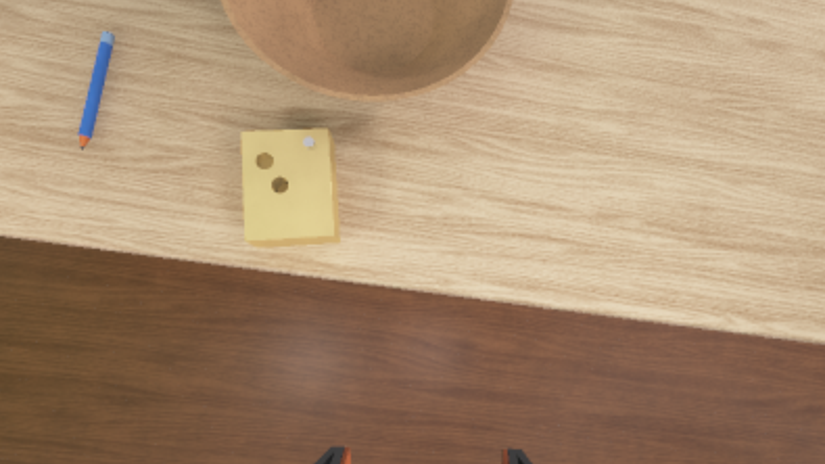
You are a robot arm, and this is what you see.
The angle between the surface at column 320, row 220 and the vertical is 90 degrees.
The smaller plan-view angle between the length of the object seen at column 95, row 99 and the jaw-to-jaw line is 84 degrees.
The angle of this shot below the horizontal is 79 degrees.
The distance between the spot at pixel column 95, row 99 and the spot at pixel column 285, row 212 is 0.19m.
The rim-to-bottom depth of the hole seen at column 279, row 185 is 0.02m.
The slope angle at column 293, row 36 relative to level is 50 degrees.
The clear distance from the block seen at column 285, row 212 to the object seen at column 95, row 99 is 0.13m.
